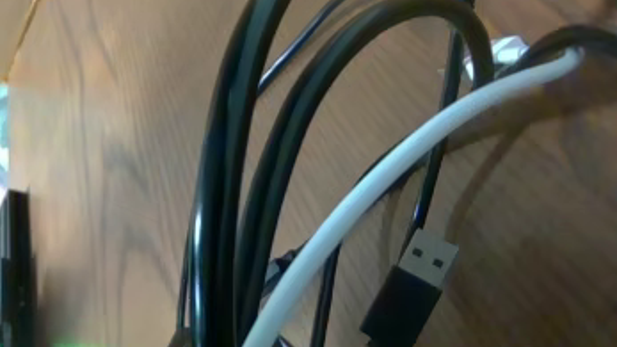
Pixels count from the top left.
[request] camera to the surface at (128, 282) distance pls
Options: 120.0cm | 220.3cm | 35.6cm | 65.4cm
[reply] 35.6cm
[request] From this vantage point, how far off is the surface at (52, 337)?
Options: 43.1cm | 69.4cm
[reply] 43.1cm
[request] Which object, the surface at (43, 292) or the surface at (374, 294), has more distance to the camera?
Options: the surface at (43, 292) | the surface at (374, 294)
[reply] the surface at (43, 292)
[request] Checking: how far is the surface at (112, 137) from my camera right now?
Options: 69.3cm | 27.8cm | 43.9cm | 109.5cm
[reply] 43.9cm
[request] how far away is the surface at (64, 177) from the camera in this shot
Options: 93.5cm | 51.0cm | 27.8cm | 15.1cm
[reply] 51.0cm
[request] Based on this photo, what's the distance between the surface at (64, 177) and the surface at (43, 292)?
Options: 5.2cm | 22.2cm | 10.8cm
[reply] 10.8cm
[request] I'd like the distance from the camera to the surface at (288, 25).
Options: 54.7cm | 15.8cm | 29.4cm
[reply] 29.4cm
